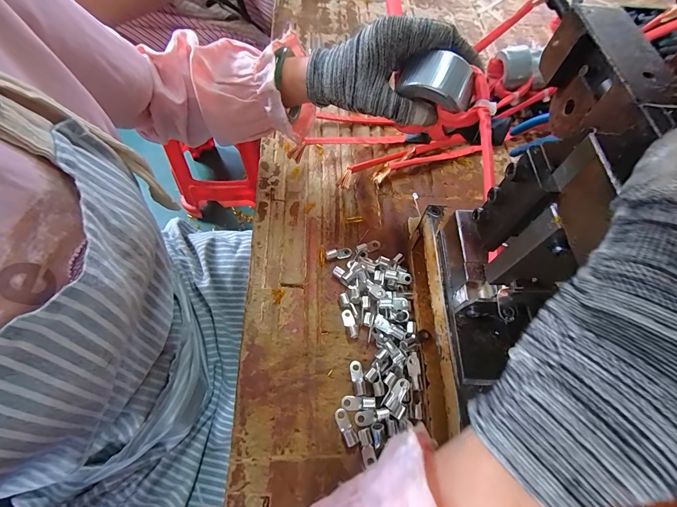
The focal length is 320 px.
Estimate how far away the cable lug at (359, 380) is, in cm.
30.9
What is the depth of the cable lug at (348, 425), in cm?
28.9
